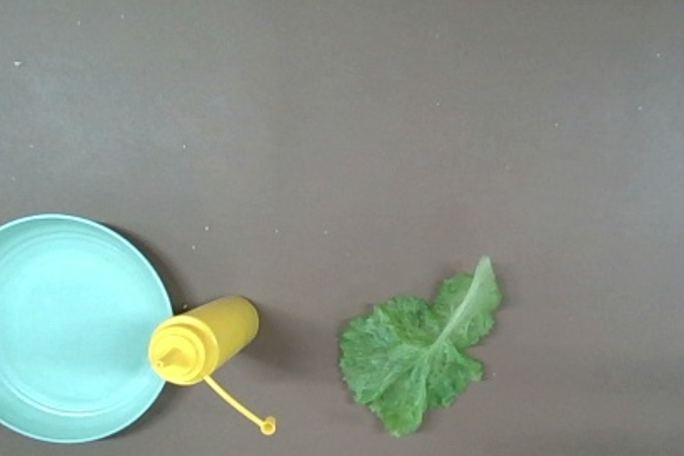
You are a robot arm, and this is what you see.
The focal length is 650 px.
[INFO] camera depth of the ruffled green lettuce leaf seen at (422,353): 55.6 cm
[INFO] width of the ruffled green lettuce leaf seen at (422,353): 13.9 cm
